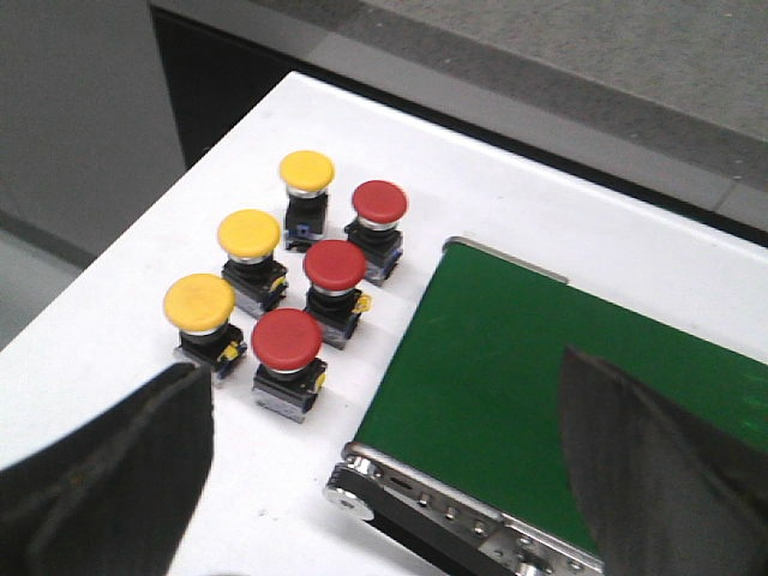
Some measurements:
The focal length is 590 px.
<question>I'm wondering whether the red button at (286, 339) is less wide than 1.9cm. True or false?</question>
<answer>False.</answer>
